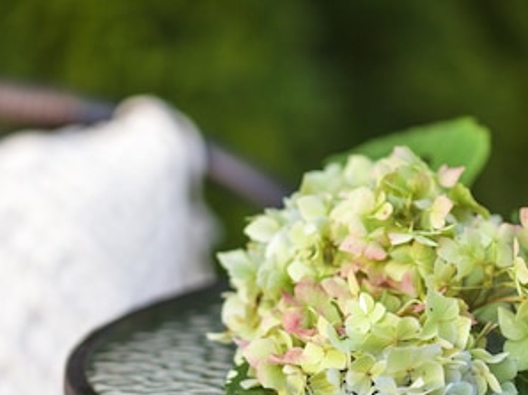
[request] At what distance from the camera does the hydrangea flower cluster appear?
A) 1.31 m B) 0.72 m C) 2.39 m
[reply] A
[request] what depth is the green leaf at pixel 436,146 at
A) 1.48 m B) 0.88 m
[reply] A
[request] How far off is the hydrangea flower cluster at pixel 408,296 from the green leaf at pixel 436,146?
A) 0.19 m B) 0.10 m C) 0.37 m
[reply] A
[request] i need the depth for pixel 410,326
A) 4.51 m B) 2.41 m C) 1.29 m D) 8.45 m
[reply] C
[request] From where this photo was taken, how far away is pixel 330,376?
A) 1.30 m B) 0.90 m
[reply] A
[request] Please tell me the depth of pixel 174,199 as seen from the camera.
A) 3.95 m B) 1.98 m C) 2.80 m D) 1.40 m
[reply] B
